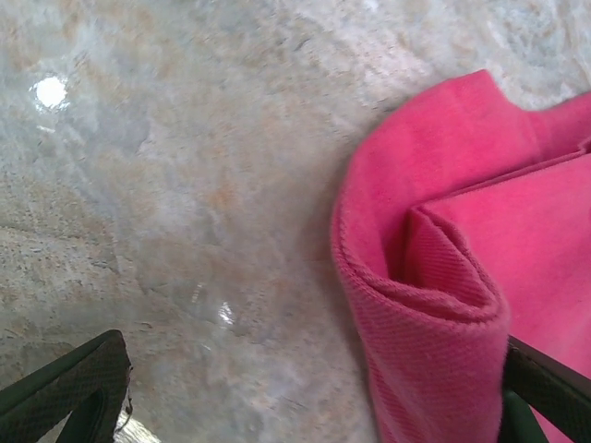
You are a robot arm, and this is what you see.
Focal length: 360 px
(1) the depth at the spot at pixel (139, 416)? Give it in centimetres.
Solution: About 10.8 cm.
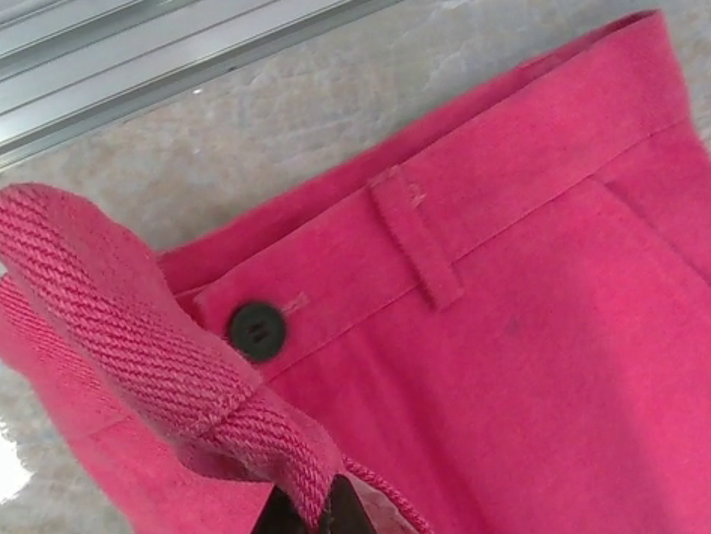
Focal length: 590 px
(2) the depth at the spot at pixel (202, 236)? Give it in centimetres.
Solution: About 20.3 cm.
